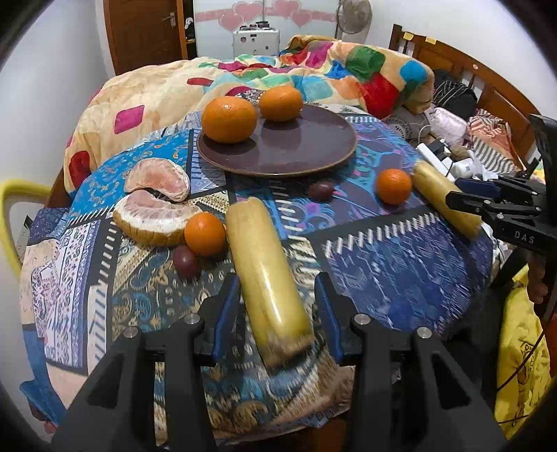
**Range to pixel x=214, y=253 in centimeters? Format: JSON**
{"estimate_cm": 15.0}

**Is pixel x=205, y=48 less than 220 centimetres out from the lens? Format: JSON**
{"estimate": true}

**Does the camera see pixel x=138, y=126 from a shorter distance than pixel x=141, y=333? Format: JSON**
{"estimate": false}

